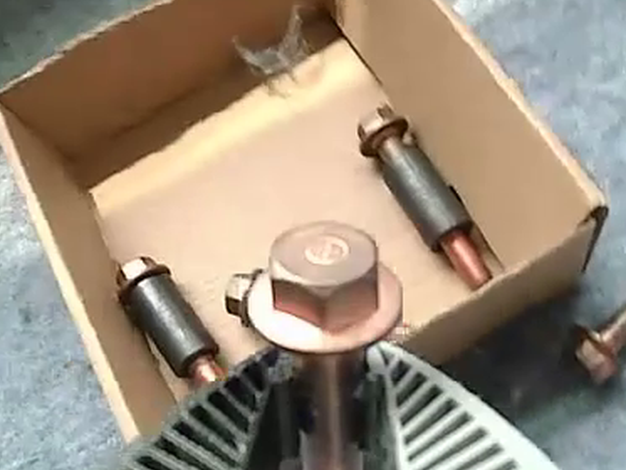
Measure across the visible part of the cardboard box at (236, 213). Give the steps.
Actual span ≈ 15.0 cm
Endpoints: (71, 311), (495, 61)
Span in the image = √((495 - 71)² + (311 - 61)²) = 492 px
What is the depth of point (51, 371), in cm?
27.9
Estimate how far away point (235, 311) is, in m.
0.260
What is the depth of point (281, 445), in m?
0.121
